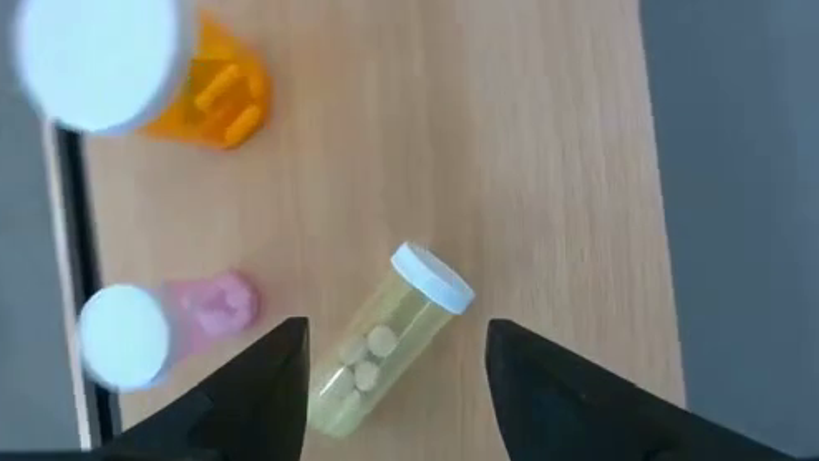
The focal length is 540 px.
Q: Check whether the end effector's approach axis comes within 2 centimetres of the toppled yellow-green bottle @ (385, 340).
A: No.
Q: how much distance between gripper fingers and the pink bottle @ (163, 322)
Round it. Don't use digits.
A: Six centimetres.
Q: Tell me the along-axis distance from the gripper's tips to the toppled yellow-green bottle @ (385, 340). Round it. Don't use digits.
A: Six centimetres.
